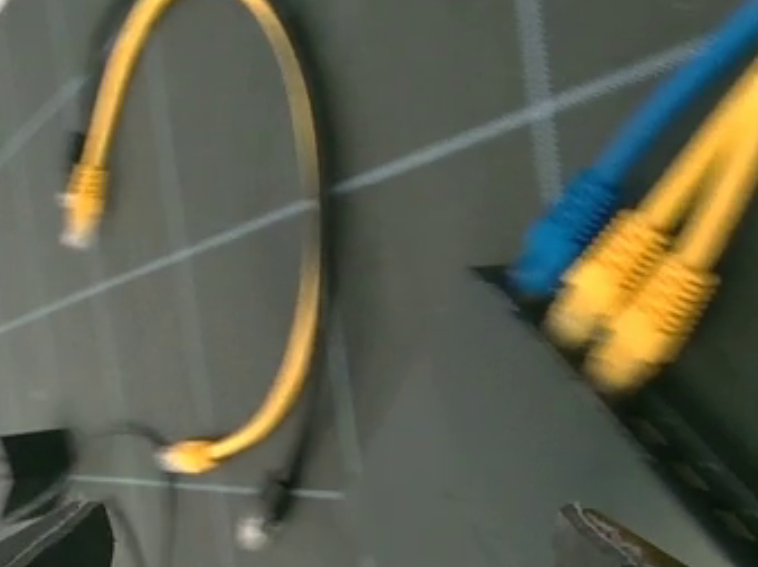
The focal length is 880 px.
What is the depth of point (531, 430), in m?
0.22
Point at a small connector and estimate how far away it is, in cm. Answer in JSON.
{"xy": [588, 205], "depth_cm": 20.7}
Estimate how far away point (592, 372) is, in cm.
20.8
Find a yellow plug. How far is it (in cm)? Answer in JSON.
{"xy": [626, 250], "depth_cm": 19.9}
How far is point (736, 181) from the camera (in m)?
0.18
